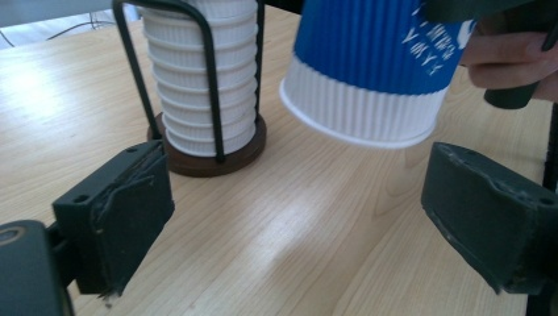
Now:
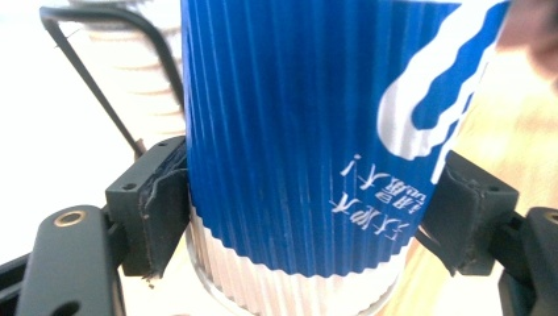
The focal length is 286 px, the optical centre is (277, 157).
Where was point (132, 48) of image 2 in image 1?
[183, 35]
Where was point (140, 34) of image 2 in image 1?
[193, 25]
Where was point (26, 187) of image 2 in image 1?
[43, 147]
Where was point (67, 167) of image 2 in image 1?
[83, 136]
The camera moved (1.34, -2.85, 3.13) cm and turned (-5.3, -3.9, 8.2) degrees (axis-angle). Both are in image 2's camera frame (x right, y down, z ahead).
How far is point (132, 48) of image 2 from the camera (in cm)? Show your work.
Match in image 1: (183, 35)
Lens distortion: small
With the camera's turn undone = (183, 35) rotated by (5.3, 3.9, -8.2) degrees = (182, 19)
Parallax in x = 182 - 132 = 50 px
Pixels from centre = 182 - 277 = -95 px
Depth = (focal length * move right - pixels from centre * move ahead) / parallax = (286 * 1.34 - (-95) * 3.13) / 50 = (383.24 - (-297.35)) / 50 = 680.59 / 50 = 13.6 cm
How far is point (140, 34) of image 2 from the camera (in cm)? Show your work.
Match in image 1: (193, 25)
Lens distortion: small
With the camera's turn undone = (193, 25) rotated by (5.3, 3.9, -8.2) degrees = (190, 7)
Parallax in x = 190 - 140 = 50 px
Pixels from centre = 190 - 277 = -87 px
Depth = (focal length * move right - pixels from centre * move ahead) / parallax = (286 * 1.34 - (-87) * 3.13) / 50 = (383.24 - (-272.31)) / 50 = 655.55 / 50 = 13.1 cm
